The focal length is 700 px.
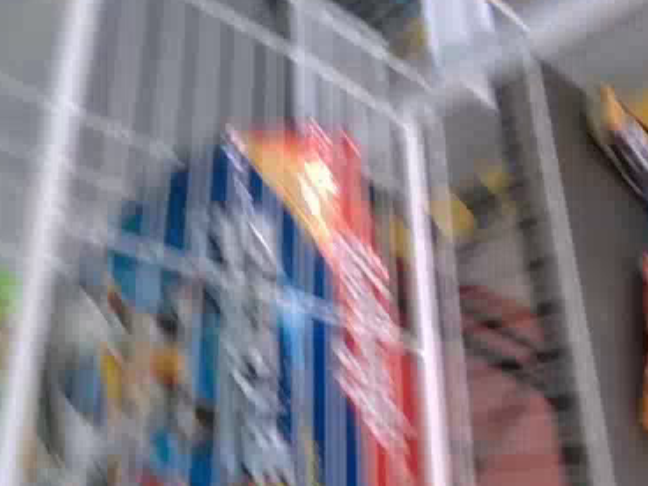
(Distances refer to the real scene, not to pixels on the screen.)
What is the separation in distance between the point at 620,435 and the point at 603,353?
115 mm

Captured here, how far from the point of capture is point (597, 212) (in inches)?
45.32

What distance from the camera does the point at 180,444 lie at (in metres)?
0.406

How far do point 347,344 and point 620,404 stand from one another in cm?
67.3

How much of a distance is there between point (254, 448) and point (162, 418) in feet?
0.213

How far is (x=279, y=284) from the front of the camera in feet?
1.385

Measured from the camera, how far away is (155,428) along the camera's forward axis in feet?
1.365

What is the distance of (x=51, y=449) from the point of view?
18.57 inches

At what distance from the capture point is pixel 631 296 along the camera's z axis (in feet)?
3.643

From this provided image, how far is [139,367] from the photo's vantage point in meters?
0.432

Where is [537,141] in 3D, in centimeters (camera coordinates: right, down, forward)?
(32.5, -15.4, 110.8)

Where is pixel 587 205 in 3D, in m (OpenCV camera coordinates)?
(0.411, -0.058, 1.138)

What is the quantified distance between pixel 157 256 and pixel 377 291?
0.142 metres

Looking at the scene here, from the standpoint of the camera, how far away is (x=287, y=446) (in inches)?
15.48

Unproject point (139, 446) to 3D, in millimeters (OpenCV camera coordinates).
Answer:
(-114, 127, 417)

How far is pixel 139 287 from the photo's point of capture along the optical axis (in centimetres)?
44.6

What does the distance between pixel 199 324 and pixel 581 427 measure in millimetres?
647
